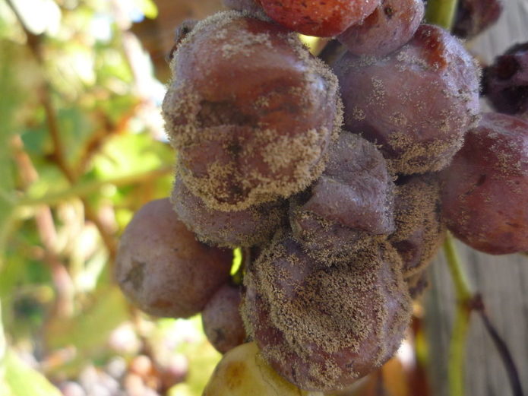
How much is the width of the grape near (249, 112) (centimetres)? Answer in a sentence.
Measured across, the grape near (249, 112) comes to 1.5 cm.
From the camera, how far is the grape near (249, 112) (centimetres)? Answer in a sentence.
The distance from the camera to the grape near (249, 112) is 5.8 cm.
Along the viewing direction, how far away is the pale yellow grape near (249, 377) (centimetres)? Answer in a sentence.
The scene depth at the pale yellow grape near (249, 377) is 7.3 cm.
